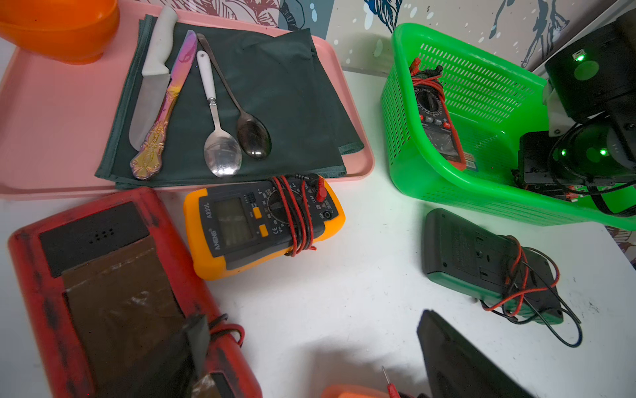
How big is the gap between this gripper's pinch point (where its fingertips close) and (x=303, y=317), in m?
0.128

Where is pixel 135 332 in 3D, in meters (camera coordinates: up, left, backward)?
(-0.081, 0.112, -0.139)

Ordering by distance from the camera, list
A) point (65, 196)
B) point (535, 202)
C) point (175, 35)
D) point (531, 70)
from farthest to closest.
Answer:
point (531, 70) → point (175, 35) → point (535, 202) → point (65, 196)

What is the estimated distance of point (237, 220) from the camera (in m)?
0.186

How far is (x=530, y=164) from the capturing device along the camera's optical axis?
0.279m

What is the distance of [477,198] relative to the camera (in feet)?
0.911

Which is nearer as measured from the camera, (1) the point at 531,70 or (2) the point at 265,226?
(2) the point at 265,226

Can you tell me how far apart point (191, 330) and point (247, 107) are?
253mm

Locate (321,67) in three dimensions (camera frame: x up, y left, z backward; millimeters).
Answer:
(193, -12, -361)

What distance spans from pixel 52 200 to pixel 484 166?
56.2 centimetres

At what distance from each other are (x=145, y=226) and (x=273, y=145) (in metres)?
0.152

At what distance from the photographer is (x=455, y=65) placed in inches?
14.49

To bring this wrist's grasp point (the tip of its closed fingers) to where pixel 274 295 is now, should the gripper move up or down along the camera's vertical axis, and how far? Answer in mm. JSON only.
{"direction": "down", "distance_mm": 38}

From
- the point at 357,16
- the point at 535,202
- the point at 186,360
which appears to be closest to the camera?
the point at 186,360

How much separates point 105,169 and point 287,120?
191mm

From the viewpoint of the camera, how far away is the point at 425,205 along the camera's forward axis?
1.042 ft

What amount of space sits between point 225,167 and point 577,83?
1.117ft

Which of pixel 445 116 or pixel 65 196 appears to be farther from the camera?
pixel 445 116

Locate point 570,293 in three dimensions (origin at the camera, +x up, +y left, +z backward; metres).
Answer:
(-0.138, -0.381, -0.330)

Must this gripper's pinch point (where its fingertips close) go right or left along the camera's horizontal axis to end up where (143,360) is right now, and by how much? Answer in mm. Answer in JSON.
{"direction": "left", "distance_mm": 52}

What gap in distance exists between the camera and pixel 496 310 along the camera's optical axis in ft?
0.890

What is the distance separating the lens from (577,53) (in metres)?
0.194

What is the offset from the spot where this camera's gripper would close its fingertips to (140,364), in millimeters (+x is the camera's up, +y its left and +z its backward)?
(3, 52, 29)

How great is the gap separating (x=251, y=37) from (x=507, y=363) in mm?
516

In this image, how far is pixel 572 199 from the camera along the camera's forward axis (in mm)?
274

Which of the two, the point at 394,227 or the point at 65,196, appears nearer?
the point at 65,196

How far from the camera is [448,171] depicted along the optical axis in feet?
0.705
